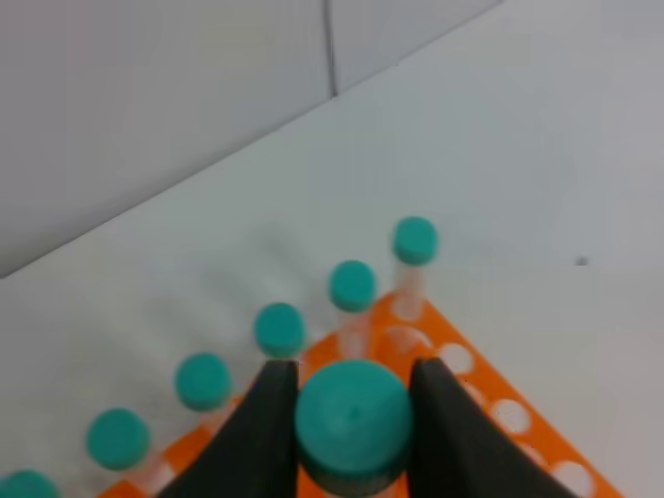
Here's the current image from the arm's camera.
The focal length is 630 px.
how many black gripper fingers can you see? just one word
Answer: two
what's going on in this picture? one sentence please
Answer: a black gripper is around a teal-capped tube above an orange rack with round holes, with more teal-capped tubes lined up in the rack on a pale surface.
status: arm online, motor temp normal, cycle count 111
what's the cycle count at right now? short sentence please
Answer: the cycle count is 111.
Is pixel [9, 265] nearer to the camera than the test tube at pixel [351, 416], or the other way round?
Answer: The closer one is the test tube at pixel [351, 416].
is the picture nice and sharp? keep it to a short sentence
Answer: no, it's fairly soft and blurry.
